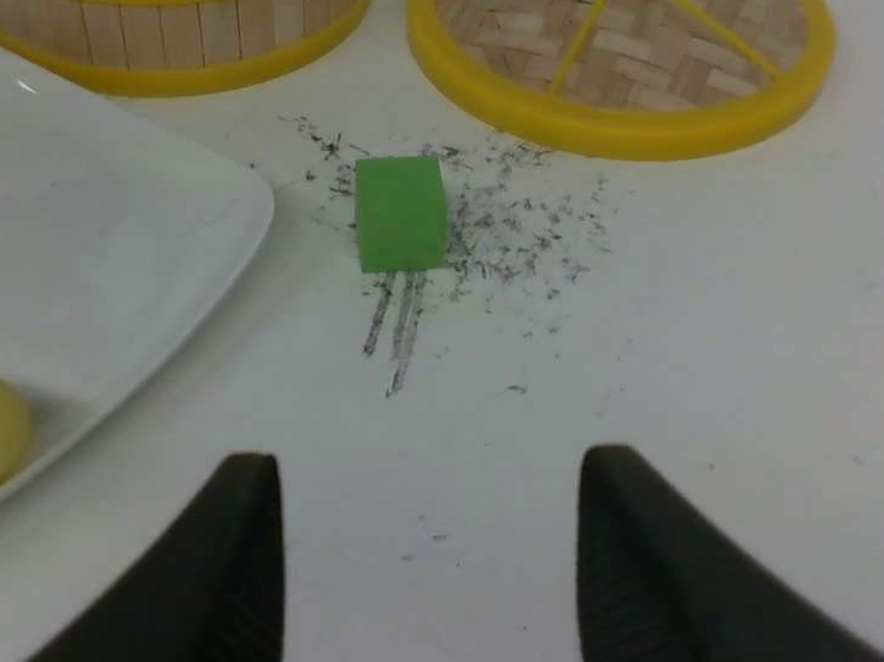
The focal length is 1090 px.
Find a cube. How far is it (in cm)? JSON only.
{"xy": [399, 183], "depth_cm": 44.2}
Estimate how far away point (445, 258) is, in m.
0.46
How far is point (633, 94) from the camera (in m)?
0.52
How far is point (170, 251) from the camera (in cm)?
45.2
